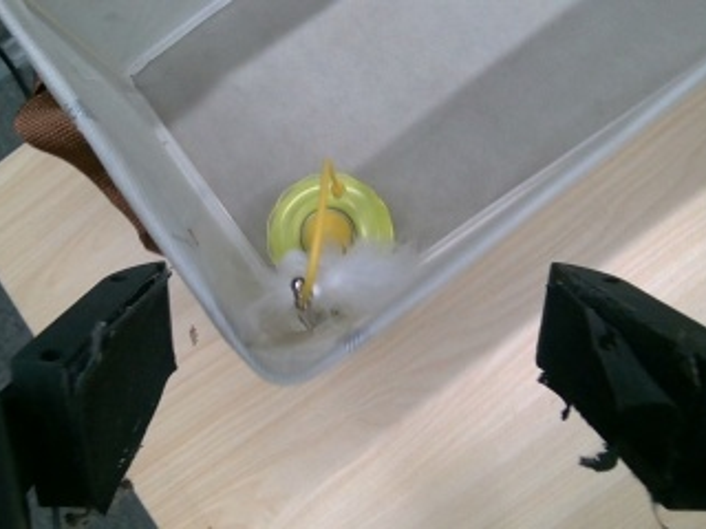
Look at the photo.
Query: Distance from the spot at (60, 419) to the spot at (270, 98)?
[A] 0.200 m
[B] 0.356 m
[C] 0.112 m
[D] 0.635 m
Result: [B]
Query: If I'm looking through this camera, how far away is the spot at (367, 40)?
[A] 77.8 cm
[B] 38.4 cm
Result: [B]
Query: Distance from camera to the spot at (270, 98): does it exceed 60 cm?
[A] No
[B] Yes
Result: [A]
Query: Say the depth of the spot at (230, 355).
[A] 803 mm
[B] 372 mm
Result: [B]
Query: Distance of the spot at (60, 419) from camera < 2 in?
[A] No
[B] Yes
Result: [A]
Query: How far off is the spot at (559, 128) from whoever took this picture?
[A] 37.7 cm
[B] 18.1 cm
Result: [A]
